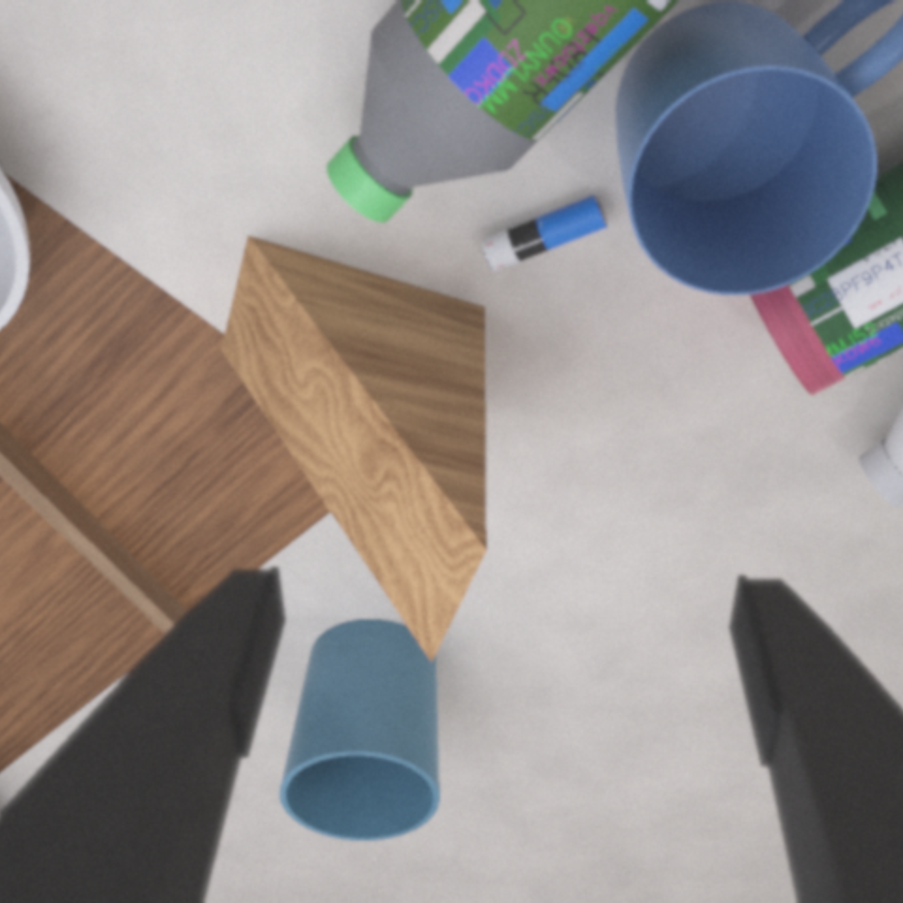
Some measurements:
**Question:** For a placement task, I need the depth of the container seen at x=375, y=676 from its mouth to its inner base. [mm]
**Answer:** 84 mm

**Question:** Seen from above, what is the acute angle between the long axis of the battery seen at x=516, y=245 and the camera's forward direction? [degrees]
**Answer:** 63 degrees

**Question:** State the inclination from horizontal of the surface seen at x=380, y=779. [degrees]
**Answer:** 87 degrees

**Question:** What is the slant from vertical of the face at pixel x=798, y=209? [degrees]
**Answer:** 2 degrees

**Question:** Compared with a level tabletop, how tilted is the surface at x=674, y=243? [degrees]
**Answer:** 89 degrees

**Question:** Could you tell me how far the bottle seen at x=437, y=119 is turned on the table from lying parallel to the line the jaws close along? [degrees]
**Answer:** 47 degrees

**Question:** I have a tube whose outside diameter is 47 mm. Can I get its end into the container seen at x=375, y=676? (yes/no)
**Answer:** yes

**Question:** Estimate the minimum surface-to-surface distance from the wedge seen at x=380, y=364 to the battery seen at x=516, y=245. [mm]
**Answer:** 23 mm

